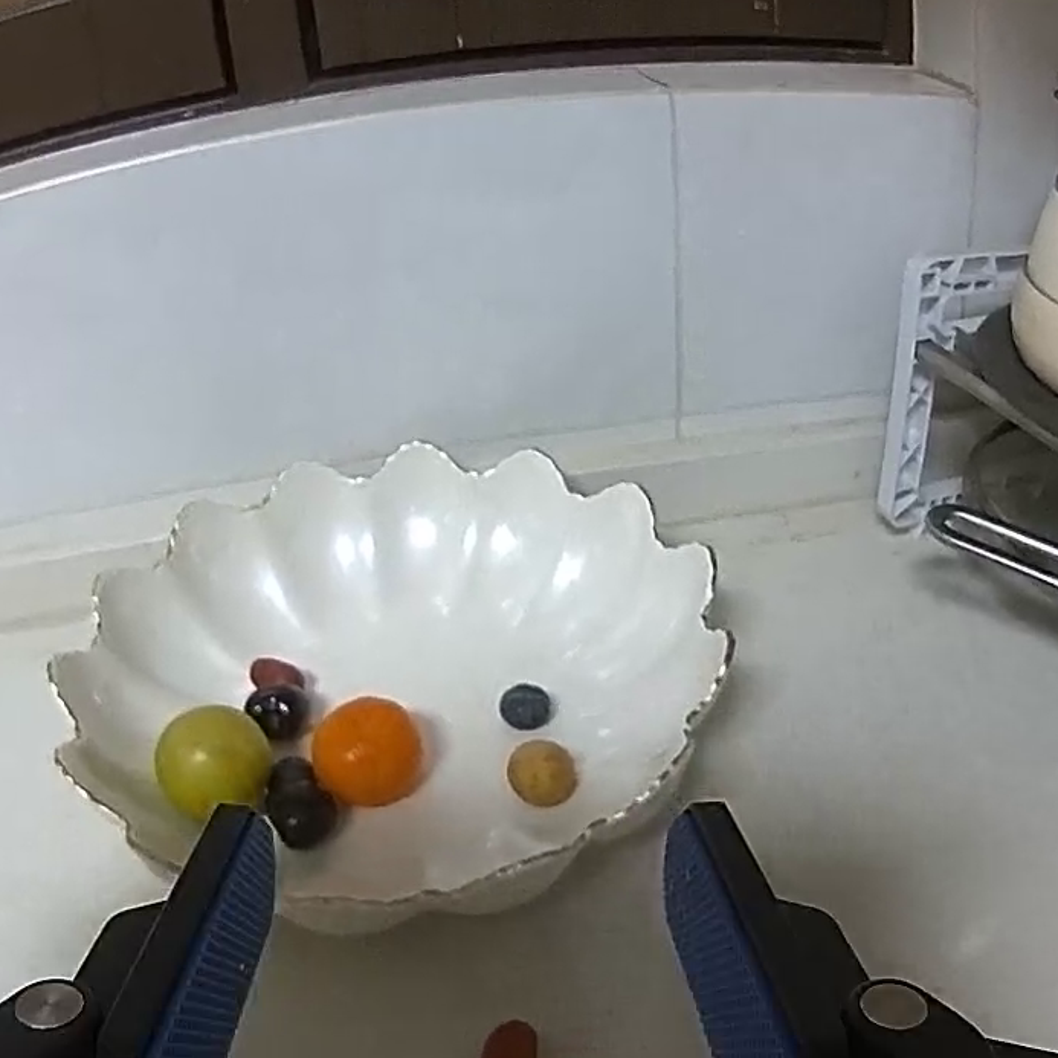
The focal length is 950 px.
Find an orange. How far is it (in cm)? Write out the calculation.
Location: (365, 750)
Edges: (310, 751), (422, 751)
Apparent span = 422 − 310 = 112 px
True span ≈ 4.5 cm
Distance from the camera = focal length × true span ÷ apparent span = 950 × 4.5 ÷ 112 = 38.2 cm
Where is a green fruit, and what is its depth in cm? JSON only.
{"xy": [212, 758], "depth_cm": 35.5}
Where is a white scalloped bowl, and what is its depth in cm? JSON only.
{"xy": [434, 585], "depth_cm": 49.0}
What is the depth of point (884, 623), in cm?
45.5
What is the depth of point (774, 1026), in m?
0.07
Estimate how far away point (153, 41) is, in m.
0.43
